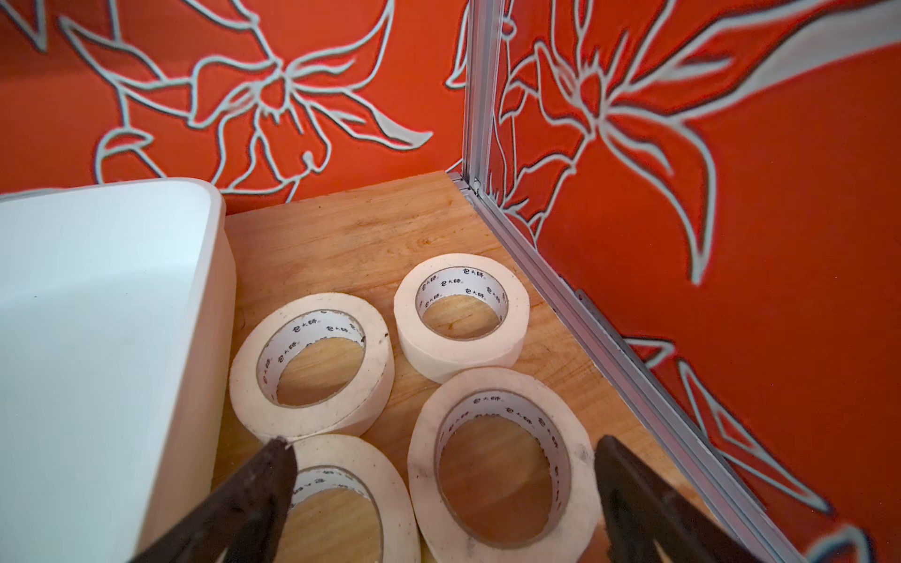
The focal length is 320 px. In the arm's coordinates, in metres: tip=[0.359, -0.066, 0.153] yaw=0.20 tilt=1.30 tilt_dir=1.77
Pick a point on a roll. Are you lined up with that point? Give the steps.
Roll: pixel (502, 458)
Going straight down, the gripper lands at: (444, 539)
Error right in the picture ≈ 0.042 m
Error up in the picture ≈ 0.049 m
Picture right, in the arm's axes = (cos(yaw), sin(yaw)) = (cos(0.20), sin(0.20)) = (0.980, 0.199)
Picture up, in the arm's axes = (-sin(yaw), cos(yaw)) = (-0.199, 0.980)
Move = error right · picture right + error up · picture up = 0.042 · (0.980, 0.199) + 0.049 · (-0.199, 0.980) = (0.031, 0.056) m
New position = tip + move = (0.359, -0.066) + (0.031, 0.056) = (0.390, -0.010) m
Distance to move = √(0.031² + 0.056²) = 0.064 m
Lined up (within 0.02 m)? 0.064 ≥ 0.02, so no
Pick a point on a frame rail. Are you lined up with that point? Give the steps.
Frame rail: pixel (561, 283)
Going straight down, the gripper lands at: (444, 539)
Error right in the picture ≈ 0.144 m
Error up in the picture ≈ 0.248 m
Picture right, in the arm's axes = (cos(yaw), sin(yaw)) = (cos(0.20), sin(0.20)) = (0.980, 0.199)
Picture up, in the arm's axes = (-sin(yaw), cos(yaw)) = (-0.199, 0.980)
Move = error right · picture right + error up · picture up = 0.144 · (0.980, 0.199) + 0.248 · (-0.199, 0.980) = (0.092, 0.272) m
New position = tip + move = (0.359, -0.066) + (0.092, 0.272) = (0.451, 0.206) m
Distance to move = √(0.092² + 0.272²) = 0.287 m
Lined up (within 0.02 m)? 0.287 ≥ 0.02, so no
